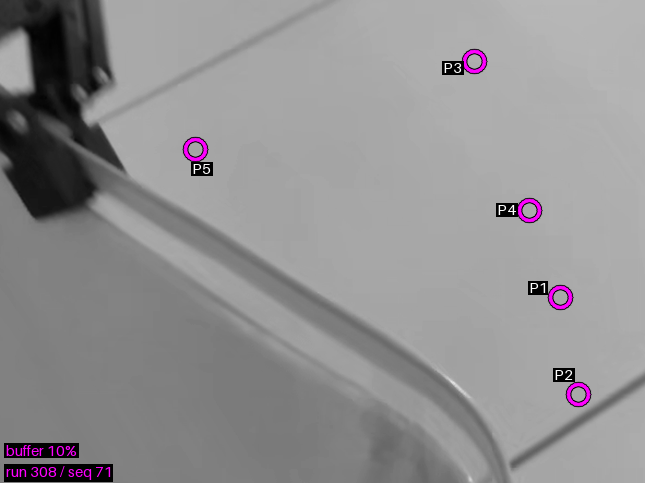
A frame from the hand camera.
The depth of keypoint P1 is 16.5 inches.
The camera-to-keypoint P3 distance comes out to 19.5 inches.
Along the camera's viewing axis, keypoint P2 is 15.7 inches out.
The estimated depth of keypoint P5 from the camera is 18.8 inches.
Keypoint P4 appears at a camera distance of 17.5 inches.
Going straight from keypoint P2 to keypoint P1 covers 2.4 inches.
